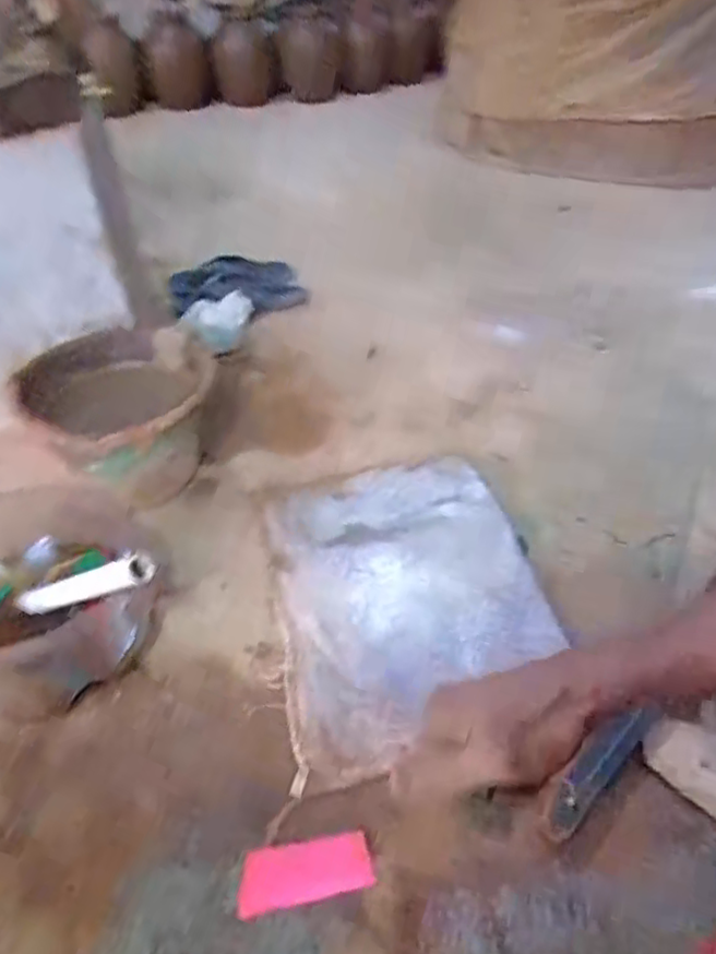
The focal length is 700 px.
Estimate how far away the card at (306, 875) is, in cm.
59.8
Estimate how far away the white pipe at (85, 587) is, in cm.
70.2
